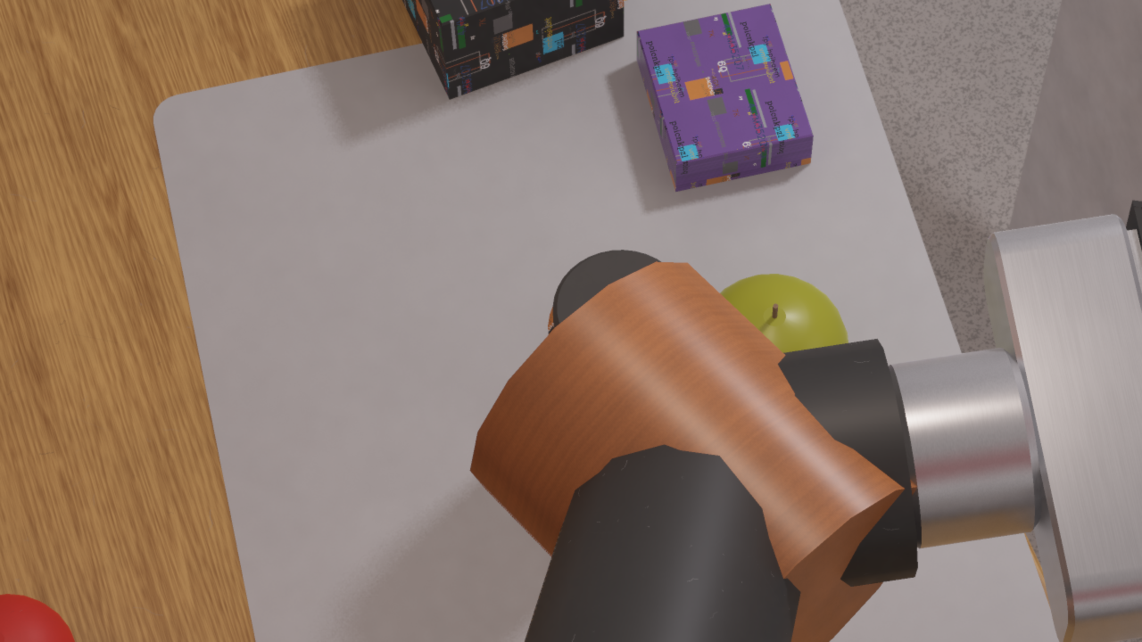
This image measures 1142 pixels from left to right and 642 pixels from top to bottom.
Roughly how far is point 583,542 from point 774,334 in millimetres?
431

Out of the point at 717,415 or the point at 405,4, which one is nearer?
the point at 717,415

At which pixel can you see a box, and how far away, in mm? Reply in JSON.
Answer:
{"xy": [724, 97], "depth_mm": 1417}

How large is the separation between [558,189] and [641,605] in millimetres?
597

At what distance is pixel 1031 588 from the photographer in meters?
1.315

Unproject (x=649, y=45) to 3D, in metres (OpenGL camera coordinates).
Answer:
(0.041, 0.142, -1.433)

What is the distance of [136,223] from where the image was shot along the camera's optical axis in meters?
1.422

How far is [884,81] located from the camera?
253.8cm

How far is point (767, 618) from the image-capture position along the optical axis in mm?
877

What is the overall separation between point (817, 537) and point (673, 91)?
0.551m

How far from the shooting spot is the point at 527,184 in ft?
4.684

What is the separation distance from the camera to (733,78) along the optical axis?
55.99 inches

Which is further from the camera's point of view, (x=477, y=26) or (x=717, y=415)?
(x=477, y=26)

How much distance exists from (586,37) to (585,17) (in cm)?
1.8

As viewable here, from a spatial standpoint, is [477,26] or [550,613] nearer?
[550,613]

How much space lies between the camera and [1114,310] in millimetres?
957

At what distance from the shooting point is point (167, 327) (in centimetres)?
139.3

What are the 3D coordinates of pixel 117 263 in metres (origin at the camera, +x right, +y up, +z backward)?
(-0.231, 0.029, -1.411)
